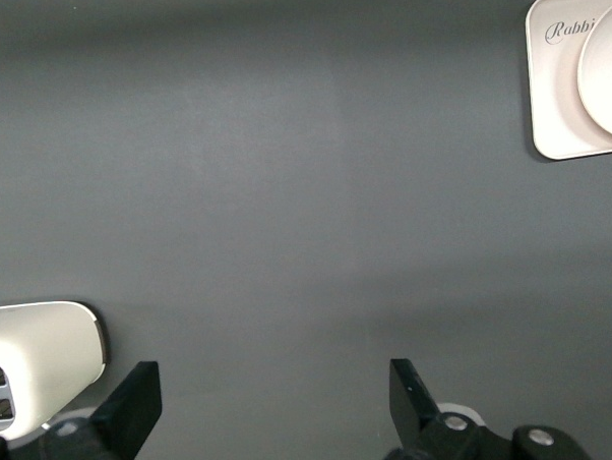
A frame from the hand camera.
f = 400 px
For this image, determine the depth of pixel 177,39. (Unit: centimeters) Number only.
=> 55.5
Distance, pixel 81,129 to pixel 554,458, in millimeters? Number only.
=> 649
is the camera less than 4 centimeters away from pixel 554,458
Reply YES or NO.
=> NO
